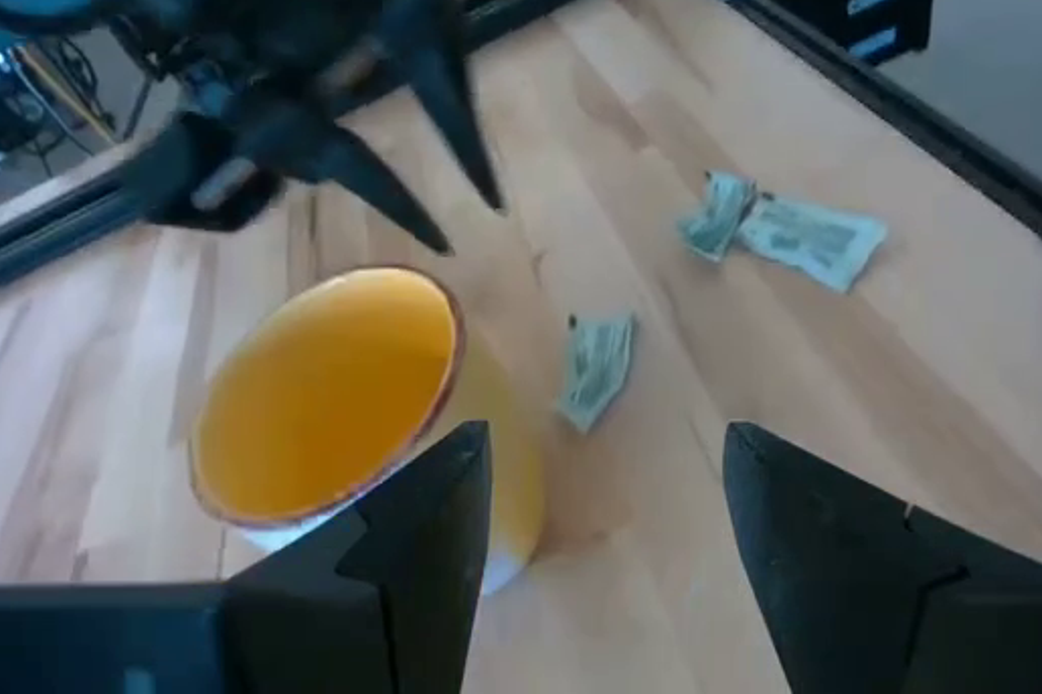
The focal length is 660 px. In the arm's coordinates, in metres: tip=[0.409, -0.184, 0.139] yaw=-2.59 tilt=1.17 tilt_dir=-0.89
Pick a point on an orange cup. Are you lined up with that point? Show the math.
Orange cup: at (363, 371)
Where the gripper would land if it went straight down: (710, 689)
Error right in the picture ≈ -0.088 m
Error up in the picture ≈ 0.081 m
Picture right, in the arm's axes = (cos(yaw), sin(yaw)) = (cos(-2.59), sin(-2.59)) = (-0.852, -0.524)
Picture up, in the arm's axes = (-sin(yaw), cos(yaw)) = (0.524, -0.852)
Move = error right · picture right + error up · picture up = -0.088 · (-0.852, -0.524) + 0.081 · (0.524, -0.852) = (0.117, -0.023) m
New position = tip + move = (0.409, -0.184) + (0.117, -0.023) = (0.526, -0.207) m
Length of the move = √(0.117² + (-0.023)²) = 0.119 m
Lined up (within 0.02 m)? 0.119 ≥ 0.02, so no
